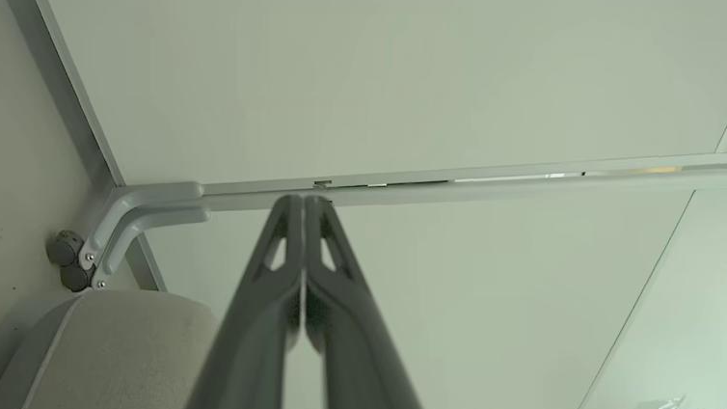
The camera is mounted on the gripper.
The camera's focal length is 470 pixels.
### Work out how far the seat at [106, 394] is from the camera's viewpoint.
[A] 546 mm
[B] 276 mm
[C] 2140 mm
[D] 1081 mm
[A] 546 mm

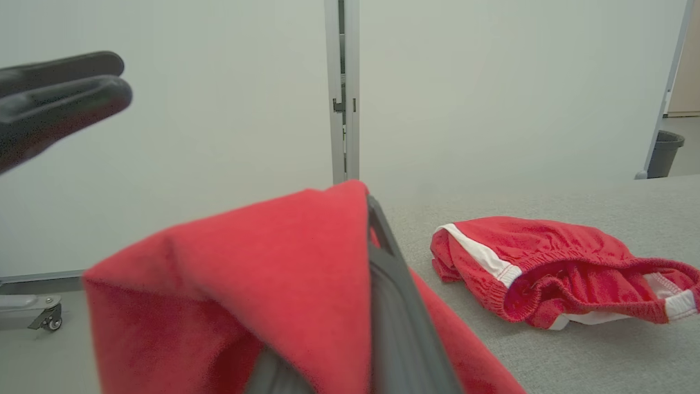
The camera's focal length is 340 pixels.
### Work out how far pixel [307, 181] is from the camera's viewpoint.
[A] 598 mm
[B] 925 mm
[B] 925 mm

